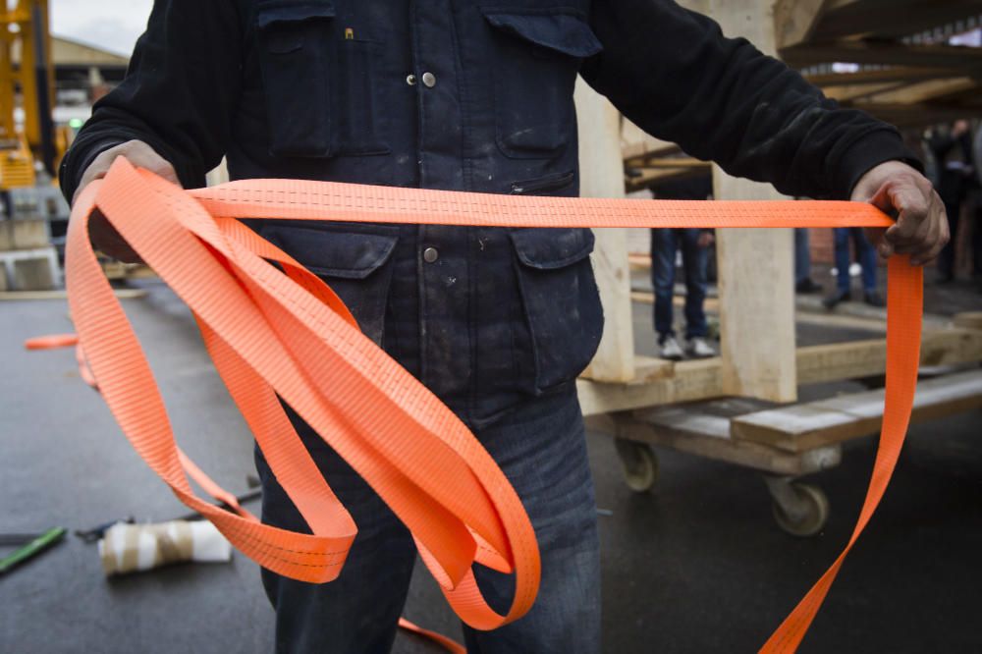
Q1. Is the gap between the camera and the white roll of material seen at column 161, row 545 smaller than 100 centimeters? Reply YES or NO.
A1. NO

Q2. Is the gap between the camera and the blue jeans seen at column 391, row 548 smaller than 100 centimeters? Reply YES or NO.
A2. NO

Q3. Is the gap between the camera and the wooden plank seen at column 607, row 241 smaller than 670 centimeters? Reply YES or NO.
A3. YES

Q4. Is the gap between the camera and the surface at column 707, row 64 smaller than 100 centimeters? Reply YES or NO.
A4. NO

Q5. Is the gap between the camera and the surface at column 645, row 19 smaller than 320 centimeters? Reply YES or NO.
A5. YES

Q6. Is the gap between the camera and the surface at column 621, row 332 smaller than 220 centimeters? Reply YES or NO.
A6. NO

